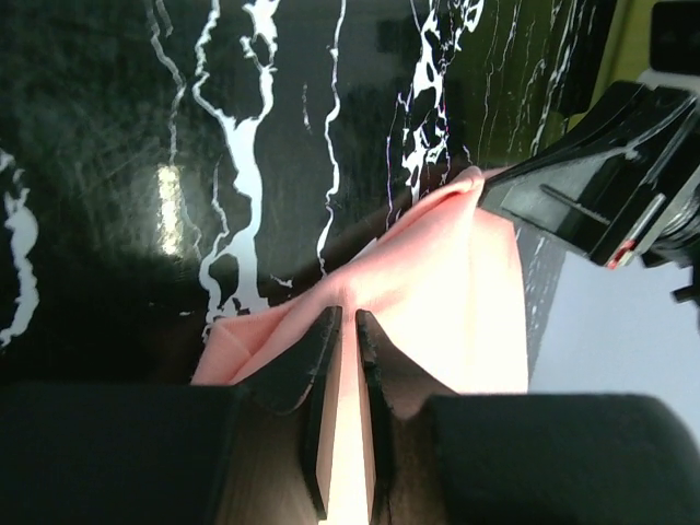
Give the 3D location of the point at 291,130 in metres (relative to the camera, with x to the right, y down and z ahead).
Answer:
(-0.017, -0.039, 0.121)

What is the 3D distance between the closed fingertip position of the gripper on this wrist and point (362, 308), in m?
0.011

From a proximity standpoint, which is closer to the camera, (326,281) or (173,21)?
(173,21)

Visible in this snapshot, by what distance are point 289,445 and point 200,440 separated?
0.023 meters

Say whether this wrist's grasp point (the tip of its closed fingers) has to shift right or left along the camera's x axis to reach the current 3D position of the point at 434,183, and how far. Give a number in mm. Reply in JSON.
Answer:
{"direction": "right", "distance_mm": 43}

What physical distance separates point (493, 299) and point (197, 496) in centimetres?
24.6

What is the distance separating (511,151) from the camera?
11.84 inches

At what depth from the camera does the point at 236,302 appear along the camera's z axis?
0.398ft

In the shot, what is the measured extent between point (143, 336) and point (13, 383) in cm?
2.6

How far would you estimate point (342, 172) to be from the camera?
14.6 cm

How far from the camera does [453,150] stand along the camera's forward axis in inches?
8.57

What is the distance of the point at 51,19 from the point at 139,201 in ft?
0.112

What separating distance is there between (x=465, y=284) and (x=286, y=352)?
0.470ft

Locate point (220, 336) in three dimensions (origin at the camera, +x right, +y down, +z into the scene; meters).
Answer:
(-0.036, 0.019, 0.117)

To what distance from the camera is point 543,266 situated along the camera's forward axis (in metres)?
0.549

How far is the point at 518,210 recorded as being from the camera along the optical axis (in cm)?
23.9

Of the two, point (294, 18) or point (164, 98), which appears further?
point (294, 18)

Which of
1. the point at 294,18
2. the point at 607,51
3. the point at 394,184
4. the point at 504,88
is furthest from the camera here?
the point at 607,51

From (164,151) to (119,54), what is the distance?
0.78 inches

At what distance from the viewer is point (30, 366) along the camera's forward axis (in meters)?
0.081

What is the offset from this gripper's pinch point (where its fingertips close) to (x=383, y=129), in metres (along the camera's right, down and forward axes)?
(0.014, -0.071, 0.011)

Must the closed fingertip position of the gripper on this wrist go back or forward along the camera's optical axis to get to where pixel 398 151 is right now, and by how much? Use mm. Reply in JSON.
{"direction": "forward", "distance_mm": 24}

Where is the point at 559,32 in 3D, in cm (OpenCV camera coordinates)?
(15.9, -18.0, 32.3)

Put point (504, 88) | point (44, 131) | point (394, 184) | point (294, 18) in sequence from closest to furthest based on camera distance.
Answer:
1. point (44, 131)
2. point (294, 18)
3. point (394, 184)
4. point (504, 88)

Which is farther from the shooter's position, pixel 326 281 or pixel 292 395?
pixel 326 281

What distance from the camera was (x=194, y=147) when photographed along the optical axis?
9.7 cm

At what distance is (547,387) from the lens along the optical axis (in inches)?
33.22
